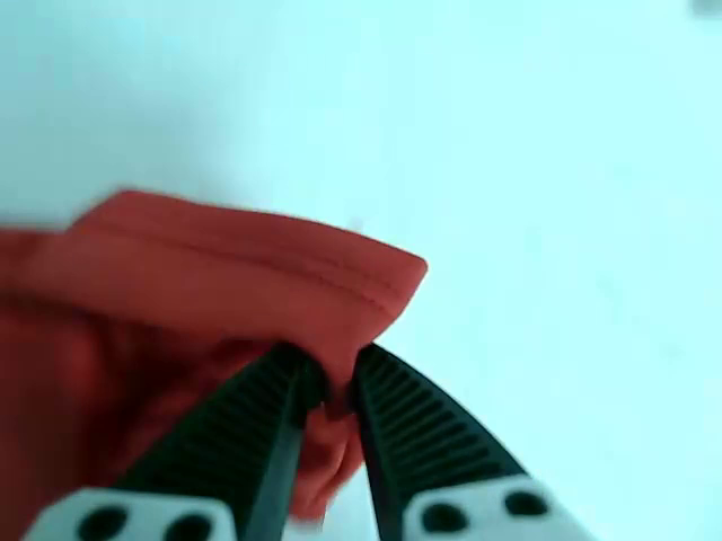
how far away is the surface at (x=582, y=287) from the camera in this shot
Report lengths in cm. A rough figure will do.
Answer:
That's 23 cm.
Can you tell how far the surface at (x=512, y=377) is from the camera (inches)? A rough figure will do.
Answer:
9 in, roughly.
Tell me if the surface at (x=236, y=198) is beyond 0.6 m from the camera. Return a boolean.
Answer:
false
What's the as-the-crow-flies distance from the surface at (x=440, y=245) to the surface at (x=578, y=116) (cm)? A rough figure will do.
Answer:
I get 8 cm.
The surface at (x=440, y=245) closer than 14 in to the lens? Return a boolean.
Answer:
true
